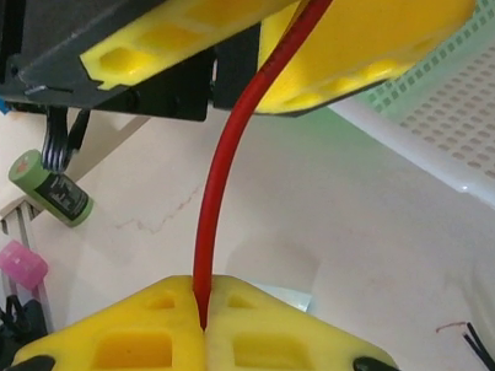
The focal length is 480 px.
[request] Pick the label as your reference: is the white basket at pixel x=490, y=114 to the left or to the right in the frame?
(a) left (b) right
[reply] (b)
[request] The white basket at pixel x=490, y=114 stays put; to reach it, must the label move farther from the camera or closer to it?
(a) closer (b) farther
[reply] (a)
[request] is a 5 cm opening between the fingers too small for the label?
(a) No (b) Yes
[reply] (a)
